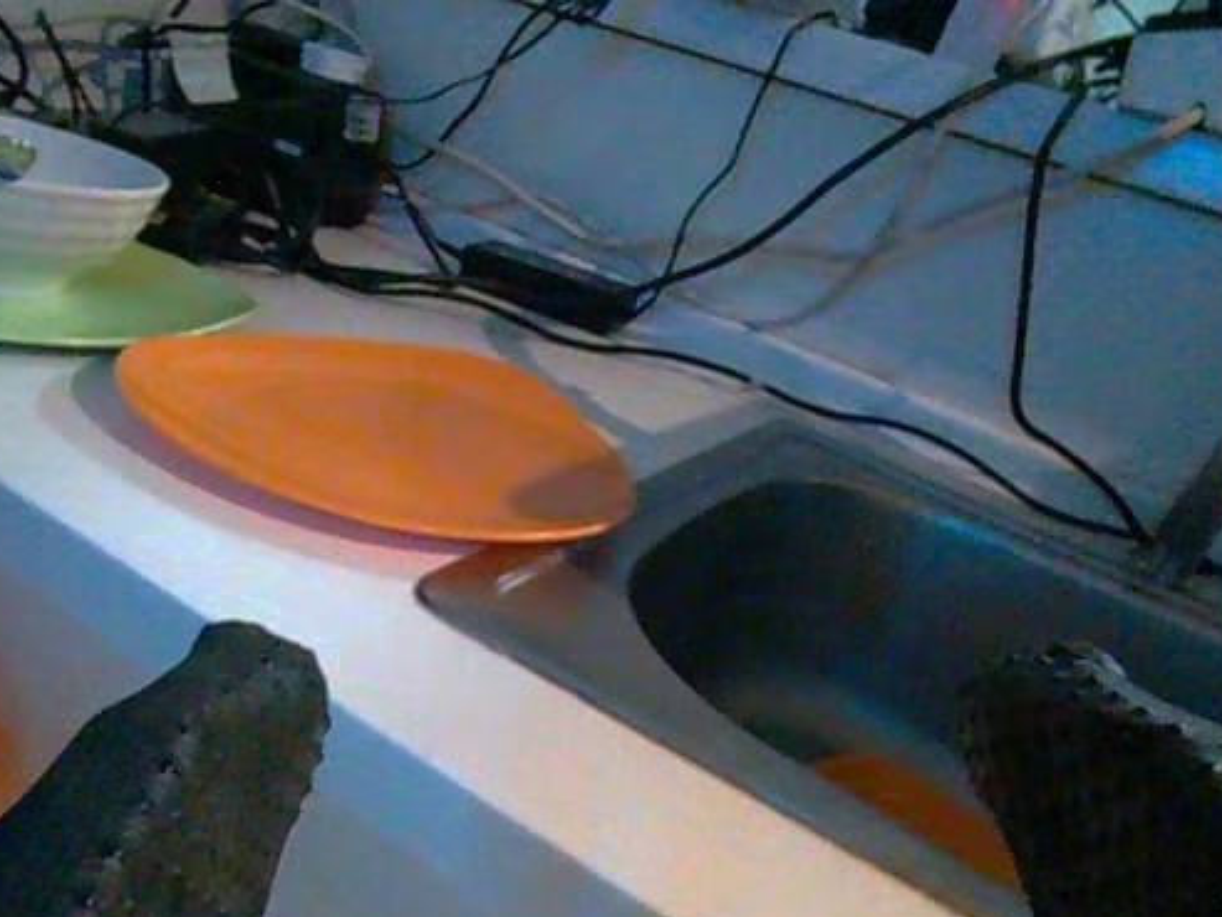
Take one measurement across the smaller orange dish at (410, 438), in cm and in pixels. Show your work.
Actual size ≈ 23.0 cm
Edges: (127, 398), (625, 469)
Size in pixels = √((625 − 127)² + (469 − 398)²) = 503 px
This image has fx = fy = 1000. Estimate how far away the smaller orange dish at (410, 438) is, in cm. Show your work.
Distance = focal length × actual size ÷ size in pixels = 1000 × 23.0 ÷ 503 = 45.7 cm
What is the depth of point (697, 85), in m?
0.709
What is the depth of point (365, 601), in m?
0.357
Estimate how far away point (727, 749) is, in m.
0.339
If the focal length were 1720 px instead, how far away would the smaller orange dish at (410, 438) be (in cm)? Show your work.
Distance = focal length × actual size ÷ size in pixels = 1720 × 23.0 ÷ 503 = 78.6 cm
